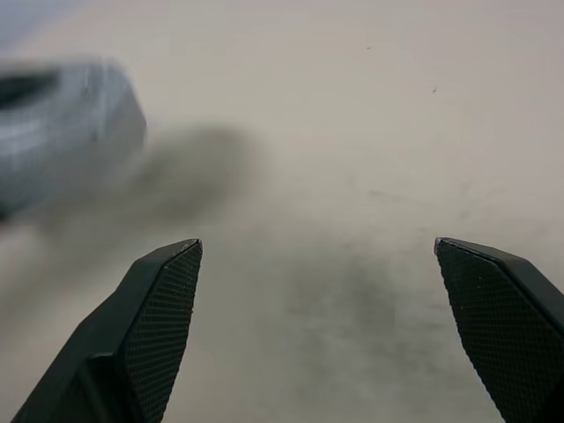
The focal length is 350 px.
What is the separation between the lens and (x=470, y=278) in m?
0.085

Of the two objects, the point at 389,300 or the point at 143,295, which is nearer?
the point at 143,295

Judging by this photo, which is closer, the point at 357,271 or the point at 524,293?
the point at 524,293

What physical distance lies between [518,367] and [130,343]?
74mm

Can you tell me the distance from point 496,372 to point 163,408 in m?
0.072

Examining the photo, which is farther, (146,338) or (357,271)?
(357,271)

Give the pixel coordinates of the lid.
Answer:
(66, 127)

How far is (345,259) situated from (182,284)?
0.336 feet

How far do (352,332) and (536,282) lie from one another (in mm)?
92

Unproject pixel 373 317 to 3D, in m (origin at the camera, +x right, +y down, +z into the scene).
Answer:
(0.041, 0.046, 0.152)

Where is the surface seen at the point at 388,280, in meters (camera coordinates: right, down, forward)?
(0.051, 0.032, 0.161)

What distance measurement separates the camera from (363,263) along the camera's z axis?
0.555 ft

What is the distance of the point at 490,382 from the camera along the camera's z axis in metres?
0.077

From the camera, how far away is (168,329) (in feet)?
0.250

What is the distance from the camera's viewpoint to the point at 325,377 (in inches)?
5.48

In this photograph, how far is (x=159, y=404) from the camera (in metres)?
0.070

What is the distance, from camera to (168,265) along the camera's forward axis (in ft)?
0.255

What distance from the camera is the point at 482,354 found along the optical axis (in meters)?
0.080
